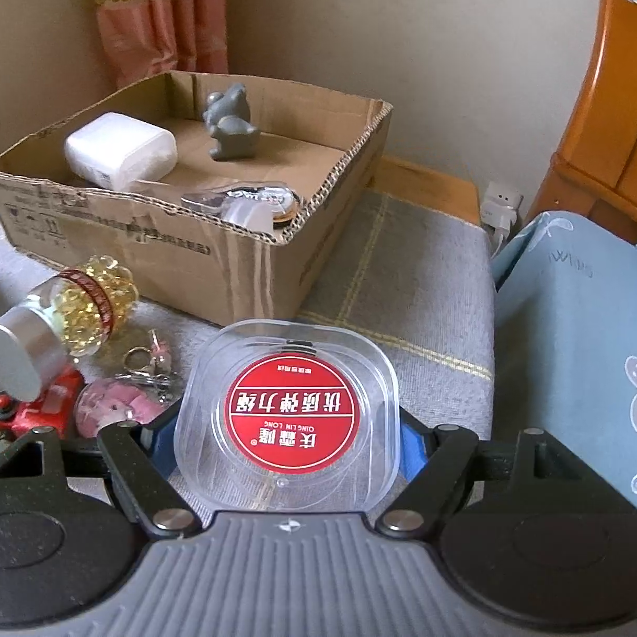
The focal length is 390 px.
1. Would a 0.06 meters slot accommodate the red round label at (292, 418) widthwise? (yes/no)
Yes.
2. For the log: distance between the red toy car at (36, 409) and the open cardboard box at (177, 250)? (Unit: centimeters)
Looks like 10.7 centimeters.
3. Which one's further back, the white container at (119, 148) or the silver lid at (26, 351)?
It's the white container.
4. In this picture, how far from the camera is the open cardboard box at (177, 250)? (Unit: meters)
The depth is 0.189 meters.
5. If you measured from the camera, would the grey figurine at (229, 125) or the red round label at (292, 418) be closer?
The red round label is nearer the lens.
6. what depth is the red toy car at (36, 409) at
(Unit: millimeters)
153 millimeters, roughly.
